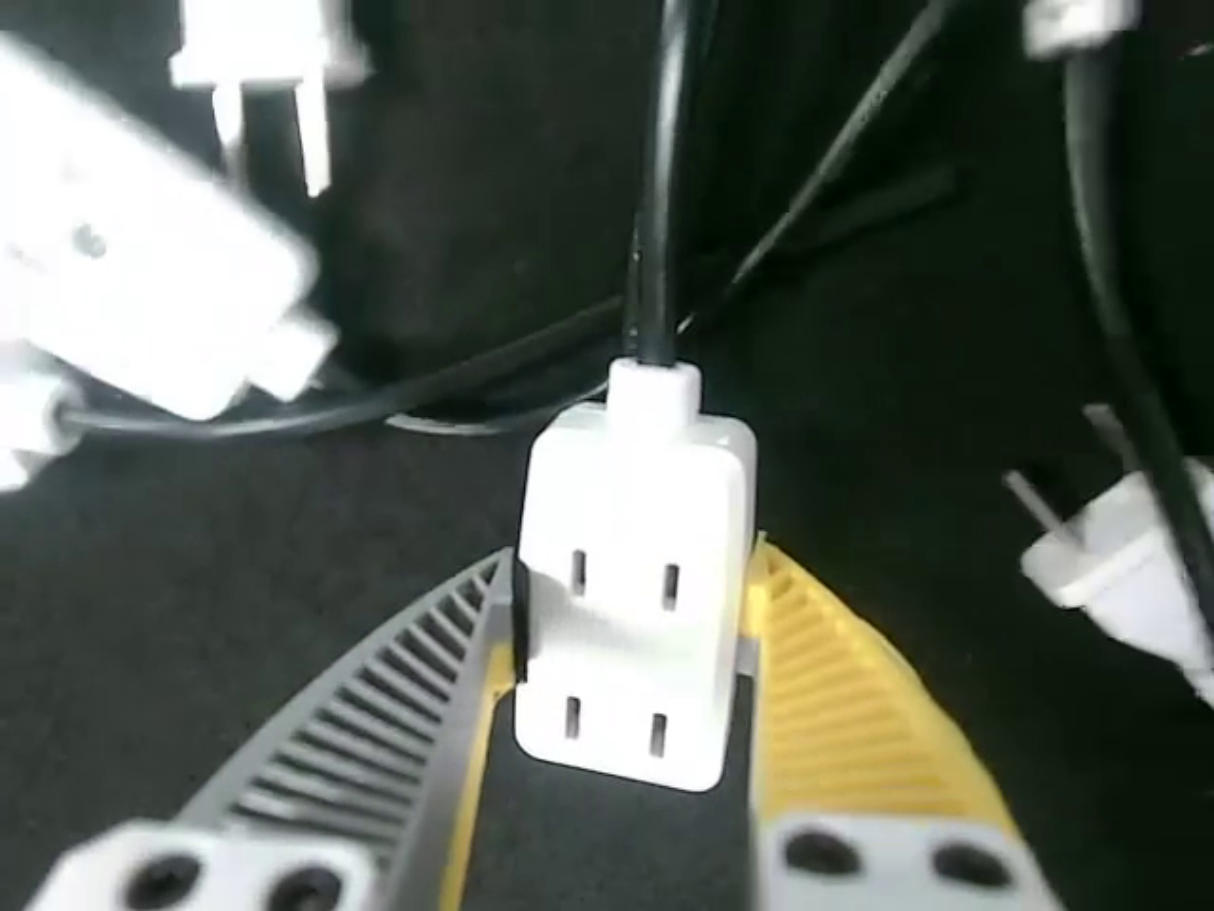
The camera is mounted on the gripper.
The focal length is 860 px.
### If a horizontal line swept down the image from its top edge, which would it touch first, the white plug located at (241, 46) or the two-slot outlet located at (579, 555)?
The white plug

### Using top-left origin pixel coordinates, which of the two-slot outlet located at (579, 555) or the white plug located at (241, 46) has the minimum vertical coordinate?
The white plug

### Which side should I shove the white plug located at (241, 46) from, left or right, so it slides out of the frame across the closer side edge?
Right

### Someone faces the lens and wants the white plug located at (241, 46). Starting from the white corded block located at (638, 507), which way should they reach, their left or right?
Right

